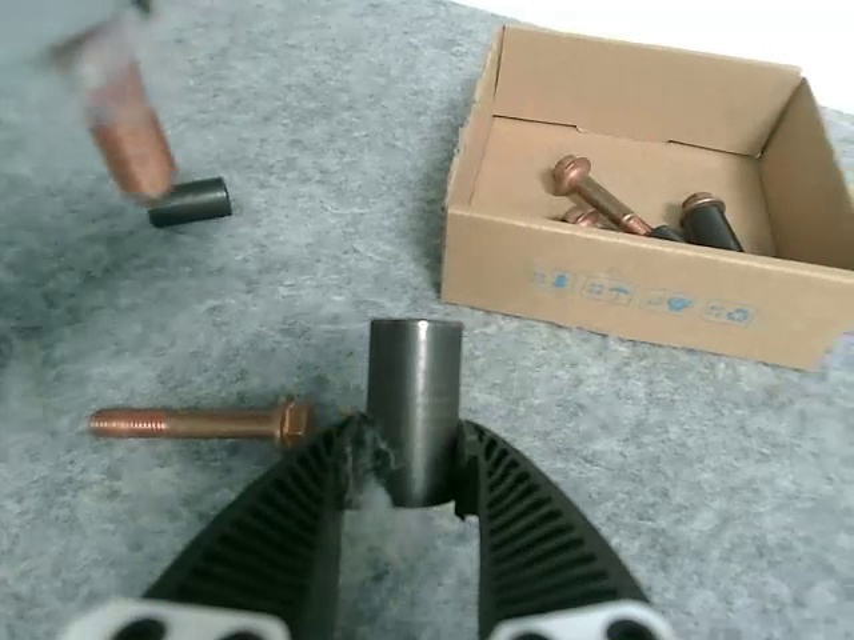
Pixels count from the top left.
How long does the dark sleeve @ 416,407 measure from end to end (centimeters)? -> 3.8 cm.
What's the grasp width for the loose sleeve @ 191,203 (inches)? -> 0.7 in.
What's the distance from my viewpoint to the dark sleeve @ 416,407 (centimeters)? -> 12.3 cm.
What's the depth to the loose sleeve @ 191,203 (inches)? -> 10.4 in.
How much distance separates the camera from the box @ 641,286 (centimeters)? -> 21.9 cm.
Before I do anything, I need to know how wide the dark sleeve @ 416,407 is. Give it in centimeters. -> 2.0 cm.
